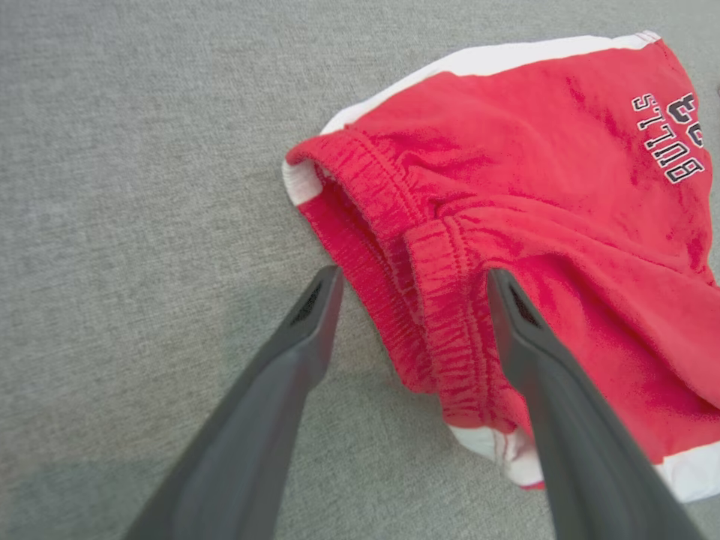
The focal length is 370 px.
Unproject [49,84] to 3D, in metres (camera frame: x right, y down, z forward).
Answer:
(-0.110, -0.066, 0.134)

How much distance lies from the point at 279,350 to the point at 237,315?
60 mm

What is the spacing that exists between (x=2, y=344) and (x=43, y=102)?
3.25 inches

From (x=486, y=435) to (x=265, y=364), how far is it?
74 millimetres

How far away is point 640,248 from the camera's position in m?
0.171

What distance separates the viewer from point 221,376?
0.422 ft

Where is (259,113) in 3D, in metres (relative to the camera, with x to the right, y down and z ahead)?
(-0.041, -0.064, 0.152)

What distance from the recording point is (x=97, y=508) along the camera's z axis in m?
0.114

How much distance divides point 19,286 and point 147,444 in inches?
2.45

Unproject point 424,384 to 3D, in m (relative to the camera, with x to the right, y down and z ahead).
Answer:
(0.024, 0.041, 0.131)

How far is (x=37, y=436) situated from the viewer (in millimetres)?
113

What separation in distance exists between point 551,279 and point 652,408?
0.295 feet

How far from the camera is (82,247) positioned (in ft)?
0.412

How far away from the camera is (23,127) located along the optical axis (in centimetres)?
12.9

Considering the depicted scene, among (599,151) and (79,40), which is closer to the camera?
(79,40)

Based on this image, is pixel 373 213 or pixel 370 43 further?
pixel 370 43

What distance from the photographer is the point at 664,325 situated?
15.6cm

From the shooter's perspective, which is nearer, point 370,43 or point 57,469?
point 57,469

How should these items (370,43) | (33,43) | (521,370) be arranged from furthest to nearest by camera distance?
1. (370,43)
2. (33,43)
3. (521,370)

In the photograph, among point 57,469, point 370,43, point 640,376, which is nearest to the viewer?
point 57,469

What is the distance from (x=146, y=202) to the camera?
0.437 ft

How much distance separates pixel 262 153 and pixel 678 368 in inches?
8.02

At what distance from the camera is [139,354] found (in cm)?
12.4
